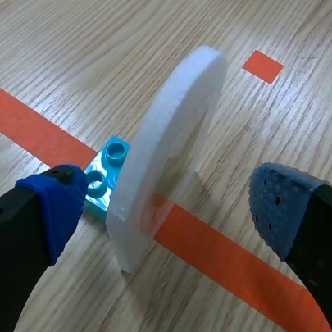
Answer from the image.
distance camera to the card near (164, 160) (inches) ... 3.4
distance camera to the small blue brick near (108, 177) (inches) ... 5.3
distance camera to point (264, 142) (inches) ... 6.9
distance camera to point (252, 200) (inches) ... 5.0
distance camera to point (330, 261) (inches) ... 3.7
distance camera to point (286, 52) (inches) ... 8.2
